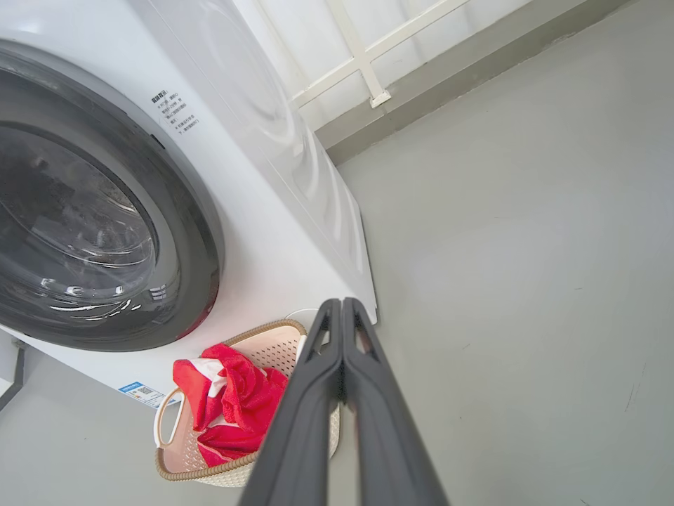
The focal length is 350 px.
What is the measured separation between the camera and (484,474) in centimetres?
41.8

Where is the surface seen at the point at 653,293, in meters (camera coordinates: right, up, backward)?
(0.443, -0.056, -0.471)

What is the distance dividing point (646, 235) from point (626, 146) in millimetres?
246

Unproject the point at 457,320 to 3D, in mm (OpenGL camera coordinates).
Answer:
(212, -121, -604)

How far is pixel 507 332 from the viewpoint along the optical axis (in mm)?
541

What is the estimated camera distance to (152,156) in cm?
38.2

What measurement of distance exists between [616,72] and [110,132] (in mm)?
1091

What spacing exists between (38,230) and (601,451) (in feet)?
2.782

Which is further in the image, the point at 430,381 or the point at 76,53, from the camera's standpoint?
the point at 430,381

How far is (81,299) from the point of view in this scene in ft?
1.922

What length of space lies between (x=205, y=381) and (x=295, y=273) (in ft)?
0.802

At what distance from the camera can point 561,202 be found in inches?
26.35

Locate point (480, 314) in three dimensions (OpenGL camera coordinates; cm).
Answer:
(24.7, -10.7, -58.9)

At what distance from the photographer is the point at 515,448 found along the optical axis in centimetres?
42.2

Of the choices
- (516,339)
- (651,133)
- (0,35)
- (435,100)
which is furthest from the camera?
(435,100)

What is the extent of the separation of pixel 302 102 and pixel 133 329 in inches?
40.90

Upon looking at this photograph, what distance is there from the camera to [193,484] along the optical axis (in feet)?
2.084

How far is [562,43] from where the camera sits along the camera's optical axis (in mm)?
1103

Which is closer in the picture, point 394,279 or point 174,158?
point 174,158

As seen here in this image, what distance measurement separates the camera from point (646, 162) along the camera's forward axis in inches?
24.88

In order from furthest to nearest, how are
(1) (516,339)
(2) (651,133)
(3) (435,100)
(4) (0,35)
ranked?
(3) (435,100), (2) (651,133), (1) (516,339), (4) (0,35)

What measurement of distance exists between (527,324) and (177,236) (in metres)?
0.536

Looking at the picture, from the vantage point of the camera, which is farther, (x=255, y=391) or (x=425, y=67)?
(x=425, y=67)
